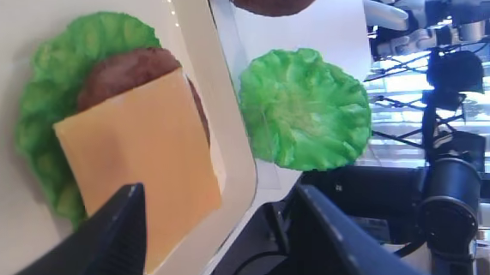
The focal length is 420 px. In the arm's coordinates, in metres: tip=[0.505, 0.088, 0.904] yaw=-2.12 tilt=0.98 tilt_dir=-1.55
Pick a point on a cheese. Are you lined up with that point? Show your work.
Cheese: at (143, 136)
Going straight down, the gripper lands at: (3, 179)
Error right in the image ≈ 0.046 m
Error up in the image ≈ 0.020 m
Image right, in the arm's axes = (cos(yaw), sin(yaw)) = (cos(-2.12), sin(-2.12)) = (-0.522, -0.853)
Image up, in the arm's axes = (-sin(yaw), cos(yaw)) = (0.853, -0.522)
Move = error right * image right + error up * image up = 0.046 * (-0.522, -0.853) + 0.020 * (0.853, -0.522) = (-0.007, -0.050) m
New position = tip + move = (0.505, 0.088) + (-0.007, -0.050) = (0.498, 0.038) m
Distance to move = sqrt((-0.007)^2 + (-0.050)^2) = 0.050 m
Lined up (within 0.02 m)? 0.050 >= 0.02, so no
